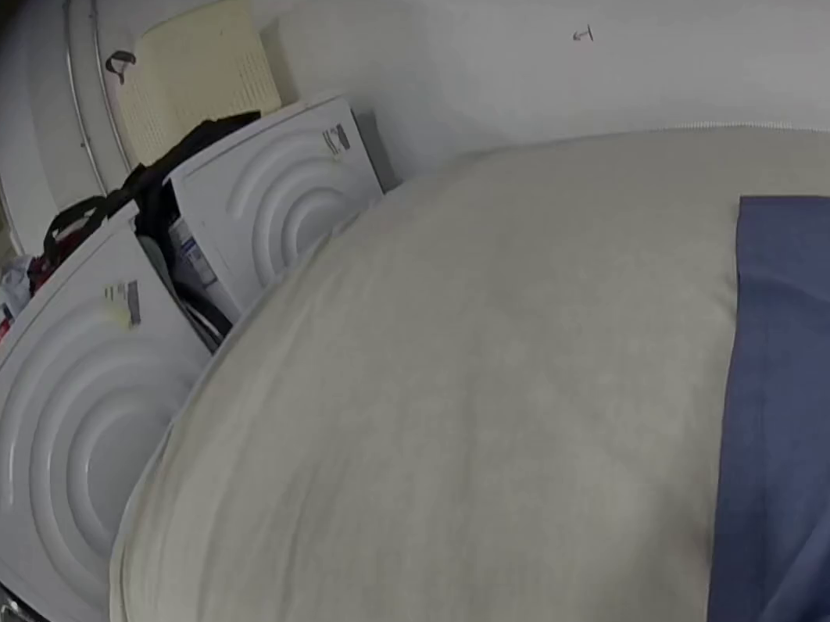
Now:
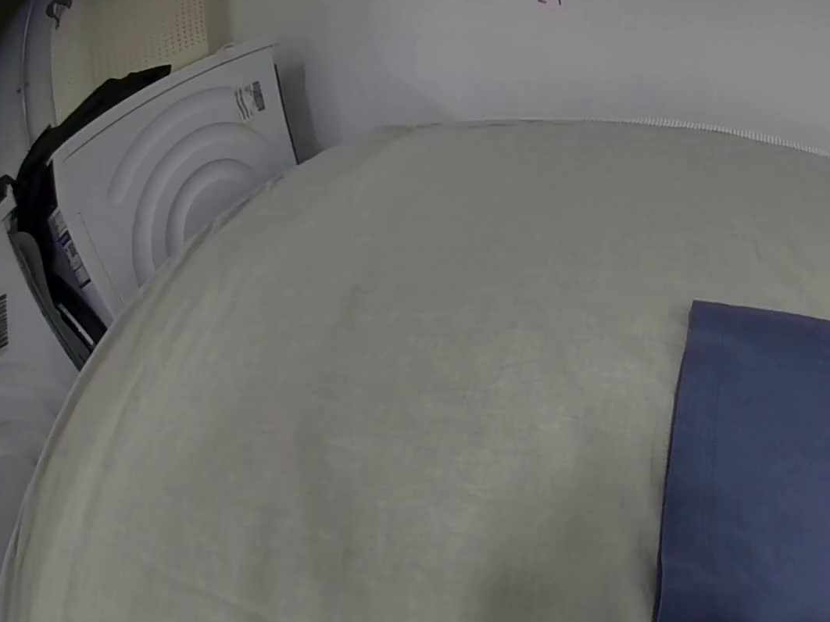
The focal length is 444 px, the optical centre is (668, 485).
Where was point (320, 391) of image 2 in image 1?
[506, 275]
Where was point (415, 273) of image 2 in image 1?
[551, 220]
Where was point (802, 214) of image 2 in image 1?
[813, 166]
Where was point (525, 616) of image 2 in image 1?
[672, 331]
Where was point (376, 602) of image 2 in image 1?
[575, 341]
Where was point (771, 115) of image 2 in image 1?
[783, 106]
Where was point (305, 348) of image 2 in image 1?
[481, 262]
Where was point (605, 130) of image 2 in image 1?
[653, 135]
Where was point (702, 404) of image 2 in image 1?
[758, 250]
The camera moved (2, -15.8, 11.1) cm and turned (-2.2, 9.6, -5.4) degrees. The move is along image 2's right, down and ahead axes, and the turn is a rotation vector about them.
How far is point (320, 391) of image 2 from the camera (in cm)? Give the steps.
Same point in image 1: (506, 275)
Lens distortion: too large to triangulate
Depth by eye ≈ 20.0 cm
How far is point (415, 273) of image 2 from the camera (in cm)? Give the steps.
Same point in image 1: (551, 220)
Lens distortion: too large to triangulate
Depth by eye ≈ 26.3 cm
